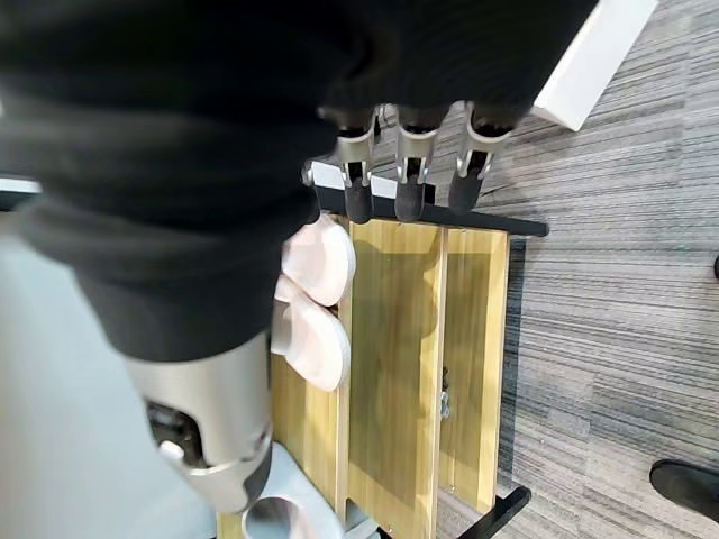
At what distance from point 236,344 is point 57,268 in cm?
49.8

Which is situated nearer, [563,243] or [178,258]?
[178,258]

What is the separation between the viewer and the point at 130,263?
0.047m

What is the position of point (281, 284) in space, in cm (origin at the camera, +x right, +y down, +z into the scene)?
(-8.5, -0.2, 47.8)

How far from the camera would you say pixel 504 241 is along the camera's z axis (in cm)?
64.2

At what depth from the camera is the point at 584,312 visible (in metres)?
0.631

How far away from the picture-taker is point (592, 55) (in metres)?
0.522

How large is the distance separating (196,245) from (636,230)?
718 mm

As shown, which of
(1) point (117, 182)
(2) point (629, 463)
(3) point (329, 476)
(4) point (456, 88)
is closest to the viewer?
(1) point (117, 182)

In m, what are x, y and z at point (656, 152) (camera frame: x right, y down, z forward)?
(0.480, -0.207, 0.542)

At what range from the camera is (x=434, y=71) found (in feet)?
0.210

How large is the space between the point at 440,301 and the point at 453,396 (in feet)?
0.973

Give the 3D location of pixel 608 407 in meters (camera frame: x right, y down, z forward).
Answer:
(0.449, 0.206, 0.604)

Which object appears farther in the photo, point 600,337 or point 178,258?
point 600,337

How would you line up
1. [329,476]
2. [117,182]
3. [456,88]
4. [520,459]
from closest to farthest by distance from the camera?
[117,182]
[456,88]
[329,476]
[520,459]

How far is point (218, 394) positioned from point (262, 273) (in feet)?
0.082

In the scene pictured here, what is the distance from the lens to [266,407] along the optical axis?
8.2 cm

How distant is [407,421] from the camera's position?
1.947 ft

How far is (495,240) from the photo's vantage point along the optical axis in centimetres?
65.3

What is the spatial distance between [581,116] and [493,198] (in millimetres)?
206

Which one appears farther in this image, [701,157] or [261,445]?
[701,157]

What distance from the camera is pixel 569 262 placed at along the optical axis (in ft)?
2.131

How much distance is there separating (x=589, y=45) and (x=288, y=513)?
0.794 meters
